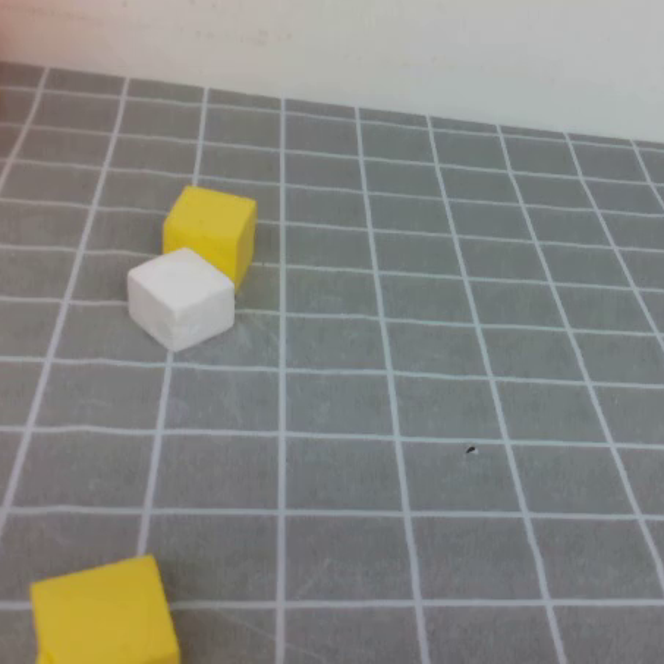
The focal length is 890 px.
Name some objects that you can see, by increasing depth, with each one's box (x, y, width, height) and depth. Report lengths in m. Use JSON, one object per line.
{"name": "yellow cube", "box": [31, 556, 149, 108], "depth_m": 0.263}
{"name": "white cube", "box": [128, 248, 107, 104], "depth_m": 0.387}
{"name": "yellow cube", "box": [163, 186, 94, 101], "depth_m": 0.422}

